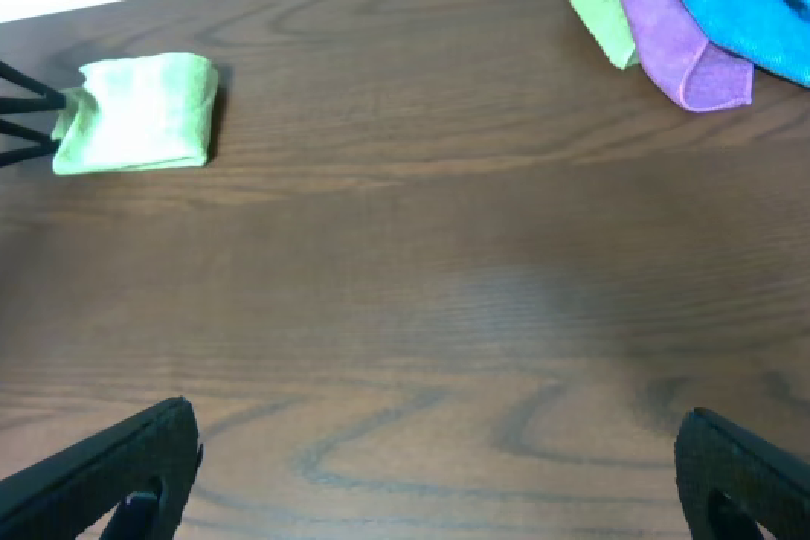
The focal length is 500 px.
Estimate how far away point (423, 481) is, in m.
0.320
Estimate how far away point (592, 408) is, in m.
0.322
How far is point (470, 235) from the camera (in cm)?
39.4
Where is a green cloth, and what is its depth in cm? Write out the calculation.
Location: (135, 119)
Opposite edges: (58, 118), (210, 108)
Size in pixels = √((210 − 58)² + (118 − 108)²) = 152 px
True size ≈ 15.6 cm
Distance = focal length × true size / size in pixels = 500 × 15.6 / 152 = 51.3 cm
